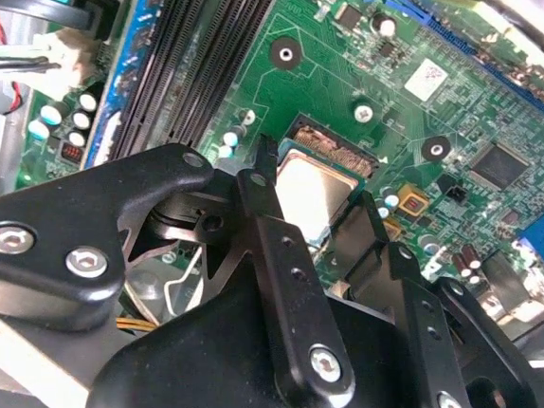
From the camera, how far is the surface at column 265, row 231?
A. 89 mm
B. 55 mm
A
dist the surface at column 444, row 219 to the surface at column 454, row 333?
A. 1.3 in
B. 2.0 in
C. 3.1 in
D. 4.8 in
C
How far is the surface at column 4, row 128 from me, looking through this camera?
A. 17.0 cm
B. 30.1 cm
A
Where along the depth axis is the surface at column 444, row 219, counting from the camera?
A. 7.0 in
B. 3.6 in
A
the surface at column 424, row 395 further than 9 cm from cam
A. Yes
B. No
B
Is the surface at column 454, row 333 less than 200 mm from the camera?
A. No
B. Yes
B
